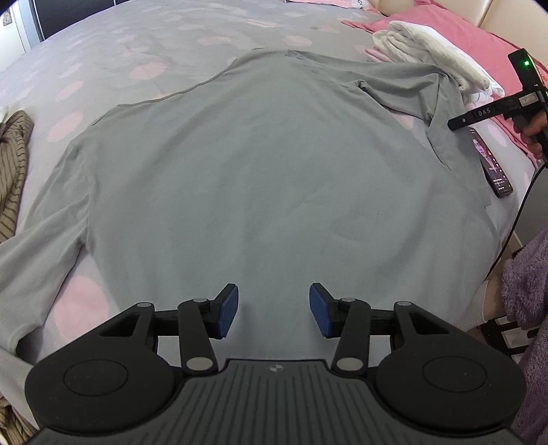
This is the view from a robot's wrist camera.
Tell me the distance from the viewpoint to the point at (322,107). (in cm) 32.9 cm.
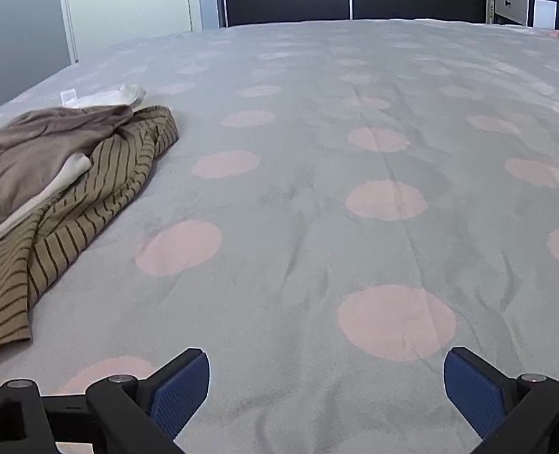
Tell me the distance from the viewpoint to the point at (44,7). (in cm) 214.8 cm.
